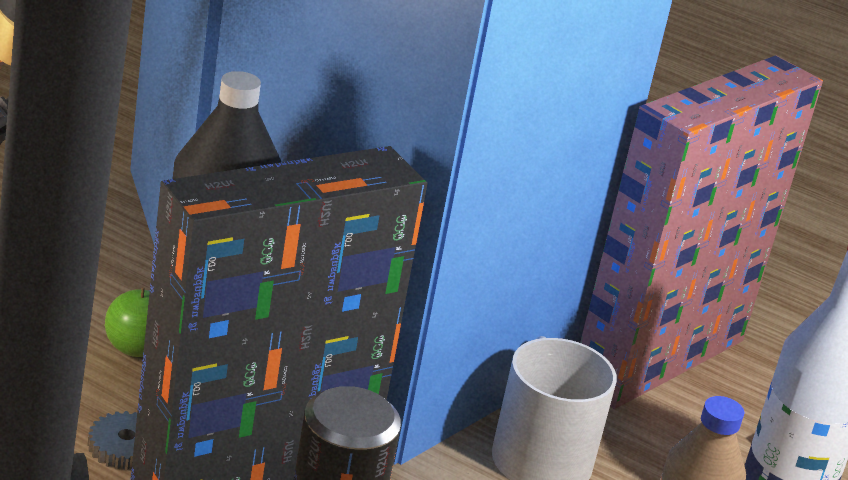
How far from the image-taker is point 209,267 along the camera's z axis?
1347mm

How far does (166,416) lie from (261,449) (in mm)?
95

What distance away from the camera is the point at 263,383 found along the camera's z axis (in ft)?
4.718

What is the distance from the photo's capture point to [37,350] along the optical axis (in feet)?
3.667

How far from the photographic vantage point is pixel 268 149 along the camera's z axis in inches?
57.99

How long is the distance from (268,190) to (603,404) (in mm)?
364

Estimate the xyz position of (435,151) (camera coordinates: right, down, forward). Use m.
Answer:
(0.009, -0.067, 1.440)

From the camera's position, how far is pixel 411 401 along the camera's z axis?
5.099 ft

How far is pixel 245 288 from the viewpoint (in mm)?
1375

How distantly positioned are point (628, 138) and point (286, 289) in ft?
1.227

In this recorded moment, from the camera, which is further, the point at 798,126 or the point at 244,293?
the point at 798,126

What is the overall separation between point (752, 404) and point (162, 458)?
58.7 cm

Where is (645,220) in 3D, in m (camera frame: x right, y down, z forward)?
(0.188, -0.017, 1.611)

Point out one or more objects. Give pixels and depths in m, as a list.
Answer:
- box (696, 221): 1.637 m

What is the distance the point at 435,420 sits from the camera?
5.239 feet

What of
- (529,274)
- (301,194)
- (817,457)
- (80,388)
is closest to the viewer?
(80,388)

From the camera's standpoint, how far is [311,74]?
1.507 meters

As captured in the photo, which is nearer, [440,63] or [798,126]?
[440,63]
